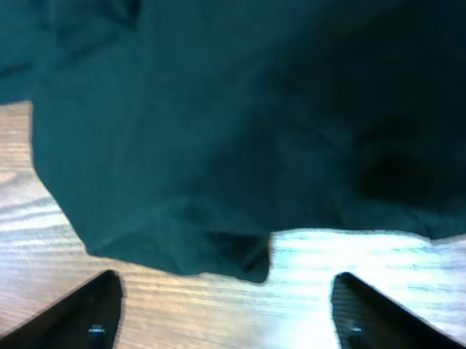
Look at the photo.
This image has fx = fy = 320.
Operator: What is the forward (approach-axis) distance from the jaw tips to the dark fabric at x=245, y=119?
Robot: 46 mm.
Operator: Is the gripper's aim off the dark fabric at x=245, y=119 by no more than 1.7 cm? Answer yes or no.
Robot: No.
